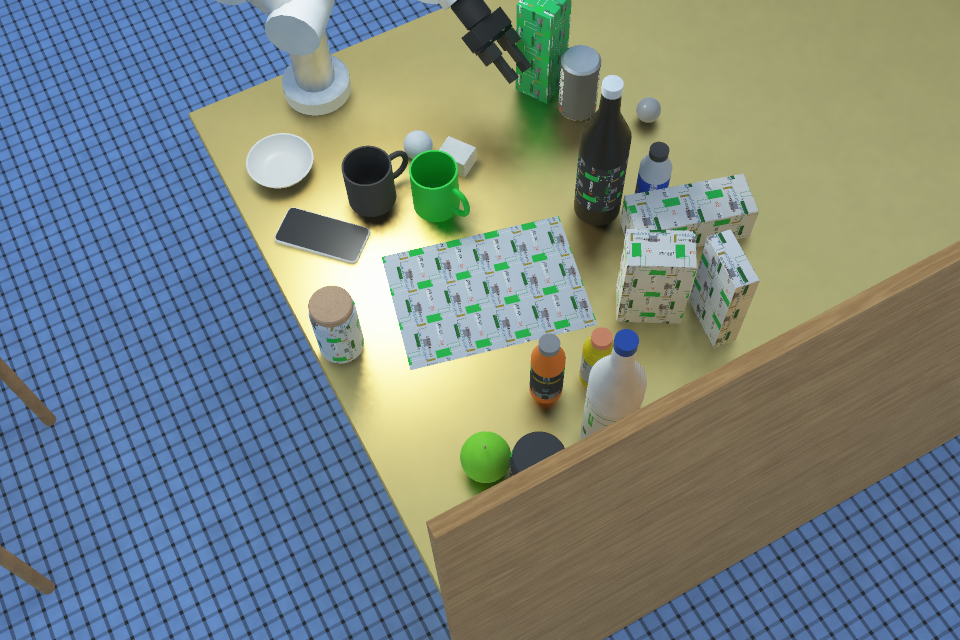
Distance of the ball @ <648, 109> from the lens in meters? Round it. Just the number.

1.8

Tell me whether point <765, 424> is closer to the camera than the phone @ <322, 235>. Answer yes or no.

Yes

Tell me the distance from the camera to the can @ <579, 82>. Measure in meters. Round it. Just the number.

1.8

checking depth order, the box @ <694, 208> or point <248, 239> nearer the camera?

box @ <694, 208>

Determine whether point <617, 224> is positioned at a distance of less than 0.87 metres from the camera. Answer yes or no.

No

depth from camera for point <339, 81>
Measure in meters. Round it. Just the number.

1.8

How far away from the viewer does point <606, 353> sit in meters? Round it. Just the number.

1.5

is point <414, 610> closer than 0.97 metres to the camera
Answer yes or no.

No

